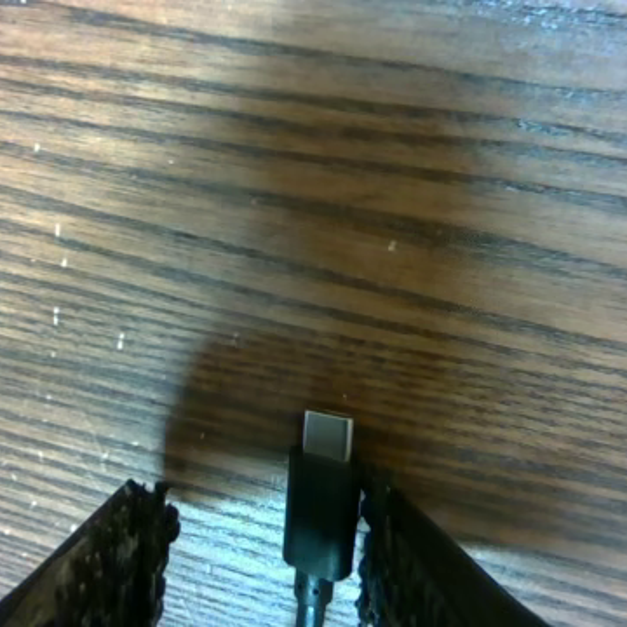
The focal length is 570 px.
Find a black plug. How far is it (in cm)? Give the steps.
Position in the image: (321, 498)
Edges: (287, 517), (356, 522)
Apparent size = √((356 - 287)² + (522 - 517)²) = 69 px
Real size ≈ 1.1 cm
Distance = focal length × real size / apparent size = 570 × 1.1 / 69 = 9.1 cm
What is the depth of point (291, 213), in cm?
8.7
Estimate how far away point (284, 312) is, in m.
0.09
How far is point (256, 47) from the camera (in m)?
0.08
